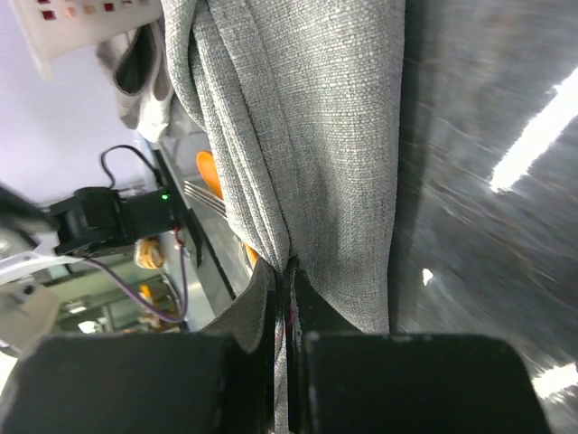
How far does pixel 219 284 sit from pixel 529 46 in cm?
39.2

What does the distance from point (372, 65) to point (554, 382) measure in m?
0.10

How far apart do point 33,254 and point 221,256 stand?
0.784 ft

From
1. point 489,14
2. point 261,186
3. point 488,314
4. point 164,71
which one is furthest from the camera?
point 164,71

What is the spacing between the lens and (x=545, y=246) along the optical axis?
0.08 metres

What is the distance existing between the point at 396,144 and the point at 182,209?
0.41 metres

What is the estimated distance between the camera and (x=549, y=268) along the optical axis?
0.09m

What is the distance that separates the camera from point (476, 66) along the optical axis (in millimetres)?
86

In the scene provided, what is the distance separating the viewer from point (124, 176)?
2.729 ft

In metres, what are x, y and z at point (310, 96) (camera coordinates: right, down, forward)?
(0.007, -0.040, 0.116)

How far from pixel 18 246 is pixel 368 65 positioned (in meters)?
0.18

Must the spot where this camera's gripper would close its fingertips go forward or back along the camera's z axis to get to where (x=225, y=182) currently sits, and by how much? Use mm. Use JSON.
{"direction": "back", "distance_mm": 19}

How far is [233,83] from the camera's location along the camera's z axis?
0.12m

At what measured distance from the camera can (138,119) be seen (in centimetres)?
42.5

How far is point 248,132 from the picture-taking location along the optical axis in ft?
0.39

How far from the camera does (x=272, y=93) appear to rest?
120mm

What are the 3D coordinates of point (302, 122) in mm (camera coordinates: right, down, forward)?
(5, -33, 122)

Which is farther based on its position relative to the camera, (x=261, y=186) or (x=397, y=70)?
(x=261, y=186)

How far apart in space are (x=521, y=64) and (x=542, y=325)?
0.211ft

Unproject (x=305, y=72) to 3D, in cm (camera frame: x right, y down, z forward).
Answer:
(0.6, -4.6, 11.3)

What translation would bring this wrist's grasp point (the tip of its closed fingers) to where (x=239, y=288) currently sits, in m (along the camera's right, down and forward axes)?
(-0.045, 0.049, 0.202)

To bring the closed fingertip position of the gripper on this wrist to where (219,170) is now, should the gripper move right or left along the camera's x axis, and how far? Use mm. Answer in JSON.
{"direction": "left", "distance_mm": 23}

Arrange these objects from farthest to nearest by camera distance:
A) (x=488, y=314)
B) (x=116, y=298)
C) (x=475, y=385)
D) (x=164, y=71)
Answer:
1. (x=116, y=298)
2. (x=164, y=71)
3. (x=488, y=314)
4. (x=475, y=385)

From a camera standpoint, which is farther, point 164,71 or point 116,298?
point 116,298

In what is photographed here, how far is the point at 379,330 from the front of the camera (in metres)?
0.14

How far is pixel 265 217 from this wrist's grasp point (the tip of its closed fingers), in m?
0.03
